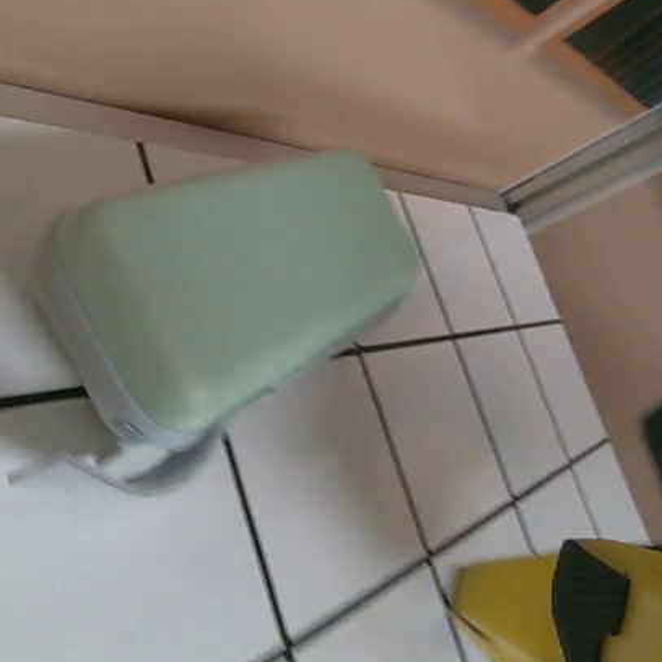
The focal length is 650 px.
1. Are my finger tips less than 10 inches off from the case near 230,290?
Yes.
